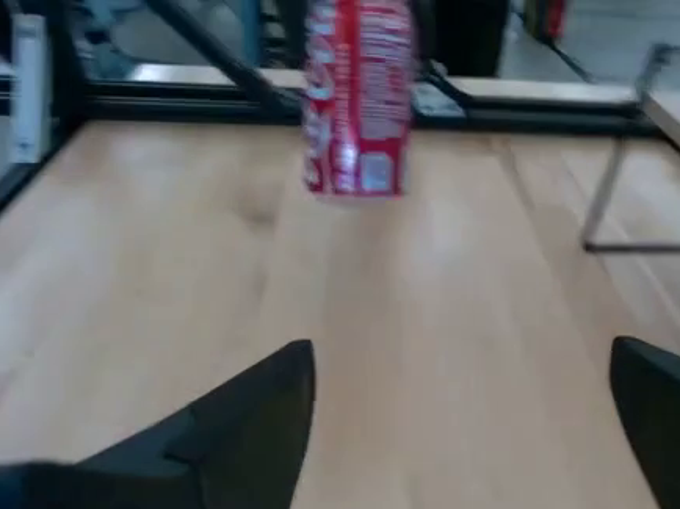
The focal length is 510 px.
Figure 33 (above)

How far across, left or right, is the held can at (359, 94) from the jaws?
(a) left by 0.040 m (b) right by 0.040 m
(a)
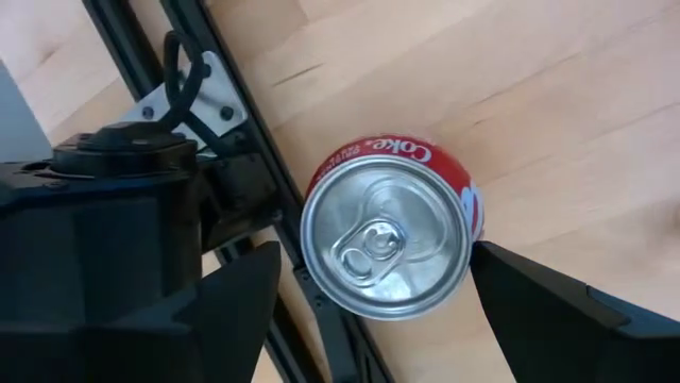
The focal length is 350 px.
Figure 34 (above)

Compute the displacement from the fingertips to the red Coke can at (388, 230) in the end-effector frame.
right by 0.004 m, up by 0.008 m, forward by 0.002 m
